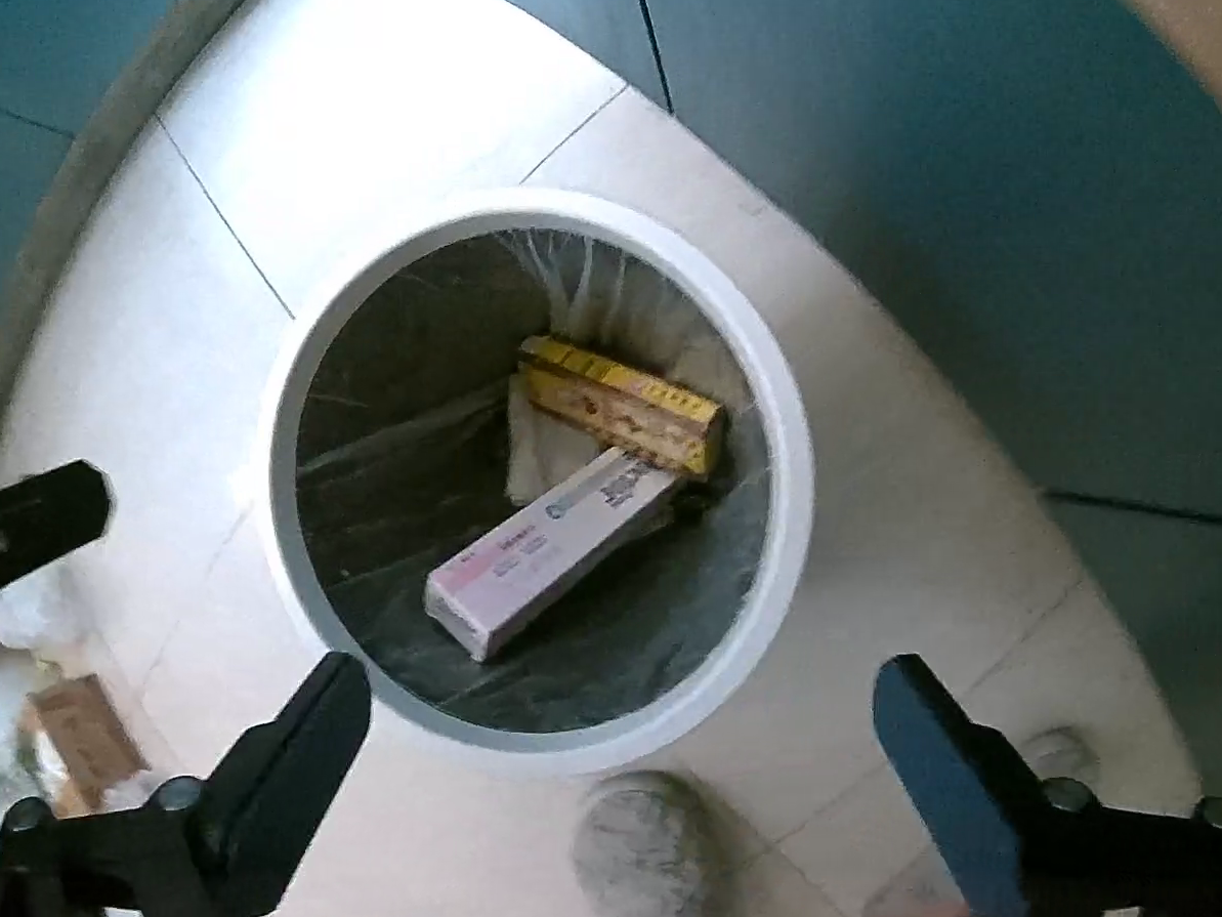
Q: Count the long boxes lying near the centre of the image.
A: Two boxes
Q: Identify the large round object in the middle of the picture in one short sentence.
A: It is a white-rimmed bin with a plastic liner, seen from above.
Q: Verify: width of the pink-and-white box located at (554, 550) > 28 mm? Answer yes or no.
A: Yes
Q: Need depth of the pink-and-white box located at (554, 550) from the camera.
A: 305 mm
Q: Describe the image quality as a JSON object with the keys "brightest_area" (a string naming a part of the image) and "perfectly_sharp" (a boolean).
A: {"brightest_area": "upper left", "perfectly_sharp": false}
